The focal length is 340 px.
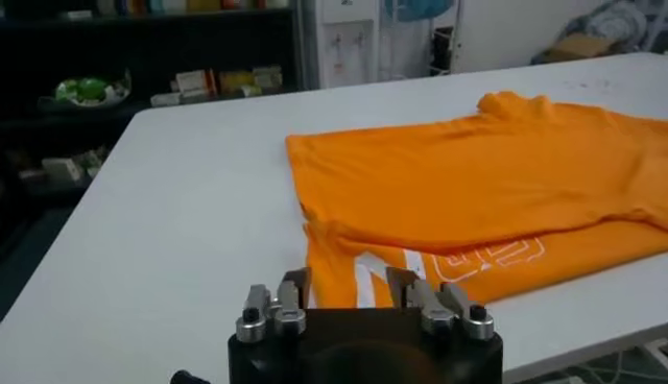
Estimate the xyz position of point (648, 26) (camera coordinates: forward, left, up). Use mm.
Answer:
(2069, -1892, 1022)

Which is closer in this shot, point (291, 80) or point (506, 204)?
point (506, 204)

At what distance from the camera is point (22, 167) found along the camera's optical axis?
1713mm

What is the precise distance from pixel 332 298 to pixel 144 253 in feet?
0.63

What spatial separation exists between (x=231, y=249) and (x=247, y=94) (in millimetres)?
1475

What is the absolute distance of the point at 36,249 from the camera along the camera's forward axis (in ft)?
4.93

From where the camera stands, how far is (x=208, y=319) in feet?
0.88

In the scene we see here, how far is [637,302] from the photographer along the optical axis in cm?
26.7

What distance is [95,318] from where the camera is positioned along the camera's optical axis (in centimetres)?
27.2

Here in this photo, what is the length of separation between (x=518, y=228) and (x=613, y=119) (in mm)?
346

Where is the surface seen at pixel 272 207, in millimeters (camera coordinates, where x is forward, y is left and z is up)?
(386, 72, -13)

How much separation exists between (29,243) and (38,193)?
0.25m

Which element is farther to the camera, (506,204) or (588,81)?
(588,81)

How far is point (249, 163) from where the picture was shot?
0.47 meters

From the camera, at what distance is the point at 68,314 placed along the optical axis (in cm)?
27.6

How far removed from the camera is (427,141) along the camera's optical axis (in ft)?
1.63

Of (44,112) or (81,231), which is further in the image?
(44,112)

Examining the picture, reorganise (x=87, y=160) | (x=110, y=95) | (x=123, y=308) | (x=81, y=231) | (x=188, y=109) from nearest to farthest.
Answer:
(x=123, y=308)
(x=81, y=231)
(x=188, y=109)
(x=110, y=95)
(x=87, y=160)

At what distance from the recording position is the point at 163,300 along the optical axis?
28.5cm

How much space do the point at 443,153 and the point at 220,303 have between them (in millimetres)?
335

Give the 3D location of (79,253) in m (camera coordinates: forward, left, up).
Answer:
(0.334, 0.254, -0.057)

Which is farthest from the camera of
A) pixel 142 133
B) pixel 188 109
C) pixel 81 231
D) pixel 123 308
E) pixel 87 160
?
pixel 87 160

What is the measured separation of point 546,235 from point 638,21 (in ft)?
8.48
